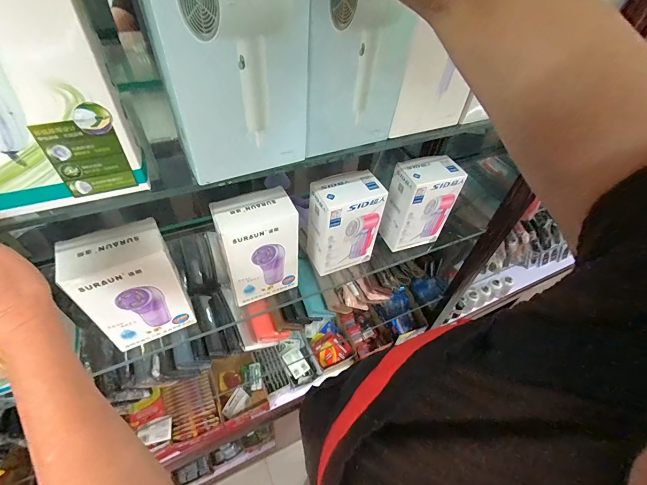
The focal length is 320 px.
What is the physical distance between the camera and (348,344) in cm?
107.8

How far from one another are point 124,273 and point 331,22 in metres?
0.37

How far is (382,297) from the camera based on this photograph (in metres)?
0.92

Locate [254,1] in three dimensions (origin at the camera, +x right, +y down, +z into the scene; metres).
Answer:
(-0.053, -0.185, 0.243)

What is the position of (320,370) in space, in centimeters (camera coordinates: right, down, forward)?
(-1.1, 42.5, 104.9)

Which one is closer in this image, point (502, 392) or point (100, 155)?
point (502, 392)

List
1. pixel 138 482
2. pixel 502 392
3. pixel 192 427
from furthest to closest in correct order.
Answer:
pixel 192 427 → pixel 138 482 → pixel 502 392

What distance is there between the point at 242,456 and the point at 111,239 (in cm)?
127.4

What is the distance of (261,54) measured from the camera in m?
0.27

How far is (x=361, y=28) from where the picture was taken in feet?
0.99

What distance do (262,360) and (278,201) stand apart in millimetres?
714

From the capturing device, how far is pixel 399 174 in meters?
0.60

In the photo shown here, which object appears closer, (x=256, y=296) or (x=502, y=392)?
(x=502, y=392)

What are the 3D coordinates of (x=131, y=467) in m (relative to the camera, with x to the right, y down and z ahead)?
(-0.145, 0.170, 0.239)

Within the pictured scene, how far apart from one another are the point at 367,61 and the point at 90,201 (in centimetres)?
30.6

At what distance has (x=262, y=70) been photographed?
0.925 feet

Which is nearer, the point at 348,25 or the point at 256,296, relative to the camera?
the point at 348,25

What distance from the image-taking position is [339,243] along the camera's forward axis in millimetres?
577

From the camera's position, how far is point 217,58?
10.17 inches

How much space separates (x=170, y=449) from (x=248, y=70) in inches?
38.78

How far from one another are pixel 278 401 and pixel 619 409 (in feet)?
3.23

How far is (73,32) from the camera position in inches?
8.55

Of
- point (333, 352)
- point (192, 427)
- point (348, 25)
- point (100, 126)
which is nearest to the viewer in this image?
point (100, 126)
